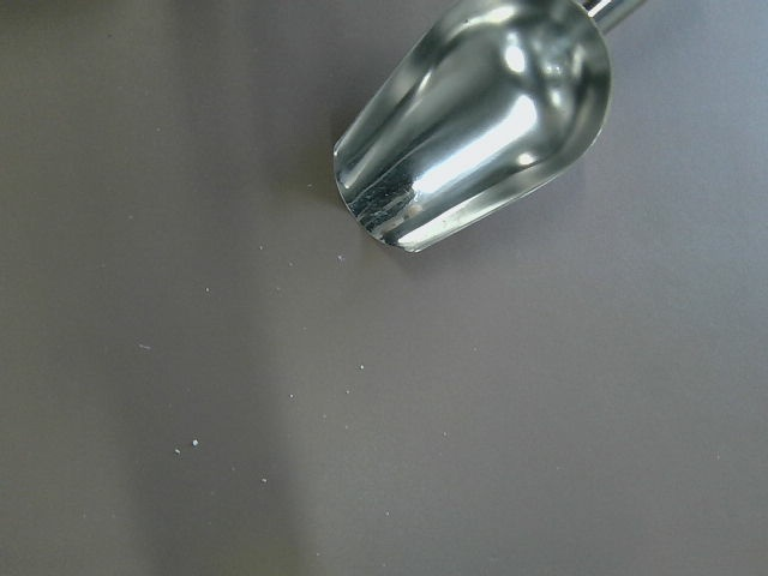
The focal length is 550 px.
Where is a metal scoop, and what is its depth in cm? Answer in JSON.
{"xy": [481, 119], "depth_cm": 28.0}
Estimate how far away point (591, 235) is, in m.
0.316
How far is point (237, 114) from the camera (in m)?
0.302
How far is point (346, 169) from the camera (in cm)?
29.1
